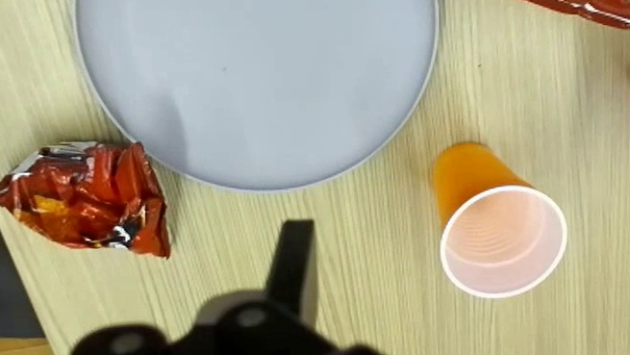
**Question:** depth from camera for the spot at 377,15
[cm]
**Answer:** about 53 centimetres

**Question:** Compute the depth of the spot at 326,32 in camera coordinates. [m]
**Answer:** about 0.54 metres

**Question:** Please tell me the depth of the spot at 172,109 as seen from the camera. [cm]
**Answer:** about 56 centimetres

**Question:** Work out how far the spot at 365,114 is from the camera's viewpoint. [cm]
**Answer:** about 57 centimetres

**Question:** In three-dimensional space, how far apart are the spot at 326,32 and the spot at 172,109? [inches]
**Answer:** about 5 inches

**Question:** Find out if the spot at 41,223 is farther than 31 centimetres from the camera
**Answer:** yes

